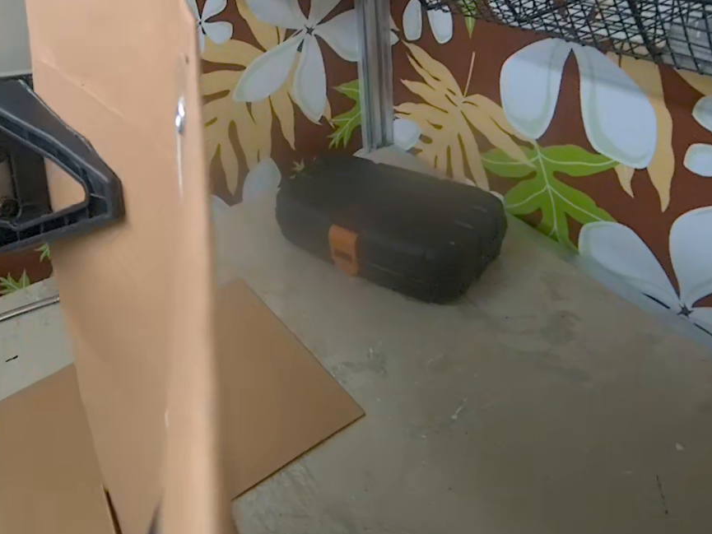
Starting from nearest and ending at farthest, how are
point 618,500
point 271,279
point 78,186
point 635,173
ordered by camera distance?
point 78,186
point 618,500
point 635,173
point 271,279

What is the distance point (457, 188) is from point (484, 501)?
0.33 m

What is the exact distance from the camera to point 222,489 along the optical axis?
3.34 inches

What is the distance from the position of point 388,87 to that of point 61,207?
78.8 centimetres

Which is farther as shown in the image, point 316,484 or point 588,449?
point 588,449

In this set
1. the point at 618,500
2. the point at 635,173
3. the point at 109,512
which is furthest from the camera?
the point at 635,173

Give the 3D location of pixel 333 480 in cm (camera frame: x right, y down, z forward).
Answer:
(-2.6, 16.6, 50.6)

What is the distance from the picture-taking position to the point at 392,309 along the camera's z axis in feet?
2.16

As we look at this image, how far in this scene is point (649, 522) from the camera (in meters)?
0.50

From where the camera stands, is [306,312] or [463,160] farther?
[463,160]

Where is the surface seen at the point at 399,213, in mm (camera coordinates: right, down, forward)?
(42, -59, 676)

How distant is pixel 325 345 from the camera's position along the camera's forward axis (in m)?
0.62

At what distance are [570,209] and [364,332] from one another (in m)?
0.28

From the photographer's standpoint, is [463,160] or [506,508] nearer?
[506,508]

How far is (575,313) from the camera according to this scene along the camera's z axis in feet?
2.14

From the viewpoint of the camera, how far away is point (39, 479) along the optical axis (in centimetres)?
49.3

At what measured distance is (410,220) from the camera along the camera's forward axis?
663 millimetres

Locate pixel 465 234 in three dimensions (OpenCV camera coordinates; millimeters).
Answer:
(105, -35, 647)

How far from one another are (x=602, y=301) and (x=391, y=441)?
0.887 feet

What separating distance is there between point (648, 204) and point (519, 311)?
0.501 ft

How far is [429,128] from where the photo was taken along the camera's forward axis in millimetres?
888

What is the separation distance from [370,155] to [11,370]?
2.062 ft

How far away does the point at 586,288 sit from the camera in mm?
680
